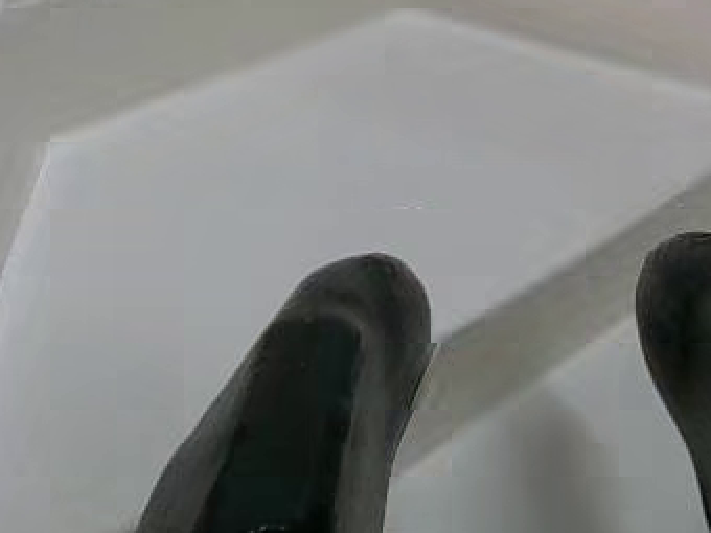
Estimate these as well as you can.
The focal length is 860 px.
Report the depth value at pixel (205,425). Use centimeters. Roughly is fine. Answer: ~7 cm
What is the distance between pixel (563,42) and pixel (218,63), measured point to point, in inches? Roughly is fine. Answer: ~3 in
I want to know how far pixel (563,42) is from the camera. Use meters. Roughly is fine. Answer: ~0.21 m
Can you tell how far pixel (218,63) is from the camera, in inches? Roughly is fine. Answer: ~8 in
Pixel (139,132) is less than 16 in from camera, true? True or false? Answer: true
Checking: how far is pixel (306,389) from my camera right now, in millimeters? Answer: ~71 mm
